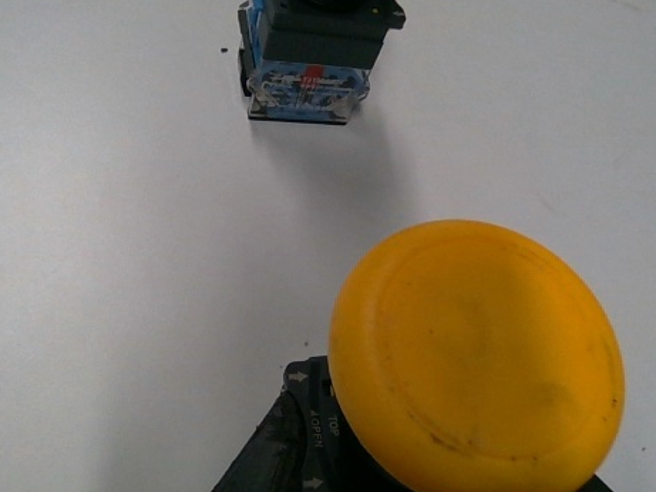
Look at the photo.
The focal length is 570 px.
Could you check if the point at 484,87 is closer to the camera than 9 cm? No.
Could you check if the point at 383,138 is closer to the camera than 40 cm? Yes.
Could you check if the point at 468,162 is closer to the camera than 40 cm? Yes.
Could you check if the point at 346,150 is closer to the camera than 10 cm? No.
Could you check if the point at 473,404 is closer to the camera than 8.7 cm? Yes.
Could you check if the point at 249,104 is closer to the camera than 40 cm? Yes.
